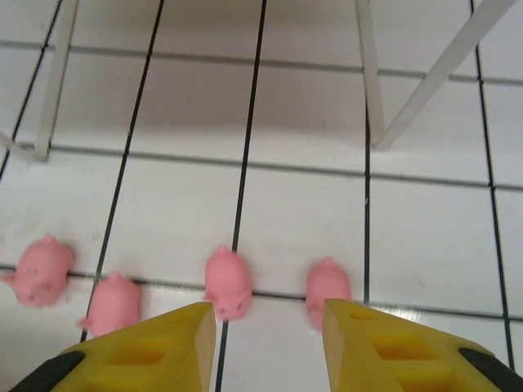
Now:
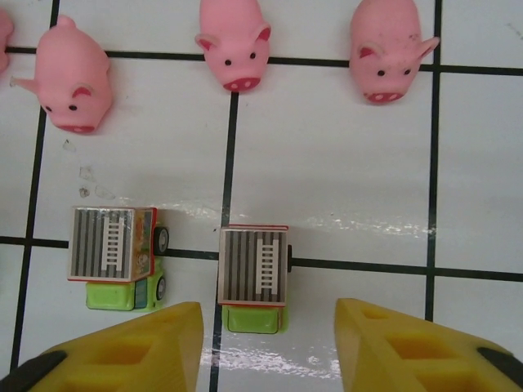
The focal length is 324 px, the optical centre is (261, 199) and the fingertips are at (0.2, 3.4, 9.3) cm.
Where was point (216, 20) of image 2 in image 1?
[216, 283]
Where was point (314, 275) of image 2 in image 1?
out of view
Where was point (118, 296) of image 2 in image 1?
out of view
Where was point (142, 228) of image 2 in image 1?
out of view
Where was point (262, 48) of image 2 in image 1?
[246, 297]
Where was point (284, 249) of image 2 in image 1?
out of view
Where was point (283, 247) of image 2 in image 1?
out of view
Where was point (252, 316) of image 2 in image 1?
out of view
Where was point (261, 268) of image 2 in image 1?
out of view
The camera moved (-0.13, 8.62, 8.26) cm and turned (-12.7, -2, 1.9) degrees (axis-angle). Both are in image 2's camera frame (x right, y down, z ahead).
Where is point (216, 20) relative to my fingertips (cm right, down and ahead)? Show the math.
In image 1: (216, 283)
Lens distortion: small
Corrected for the turn = (216, 283) rotated by (12.7, 2, -1.9) degrees = (230, 210)
Shift in y = 210 - 20 = 190 px
Pixels from centre = 210 - 199 = 11 px
Depth = (focal length * move down - pixels from centre * move ahead) / shift = (324 * 8.62 - 11 * 8.26) / 190 = (2792.88 - 90.86) / 190 = 2702.02 / 190 = 14.2 cm
Right of the camera = (x - centre x) * depth / focal length = (216 - 261) * 14.2 / 324 = -2.0 cm
Down from the camera = (y - centre y) * depth / focal length = (20 - 199) * 14.2 / 324 = -7.8 cm
Offset = (right, down, depth) - fingertips = (-2.0, -7.8, 14.2) - (0.2, 3.4, 9.3) = (-2.2, -11.2, 4.9) cm
Between the fingers? no
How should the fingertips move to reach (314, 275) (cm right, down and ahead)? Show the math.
In image 1: out of view, so can't triangulate
Depth ~ 15.5 cm
Right of the camera = (x - centre x) * depth / focal length = (314 - 261) * 15.5 / 324 = 2.5 cm
Down from the camera = (y - centre y) * depth / focal length = (275 - 199) * 15.5 / 324 = 3.6 cm
Offset = (right, down, depth) - fingertips = (2.5, 3.6, 15.5) - (0.2, 3.4, 9.3) = (2.3, 0.2, 6.2) cm
Between the fingers? no
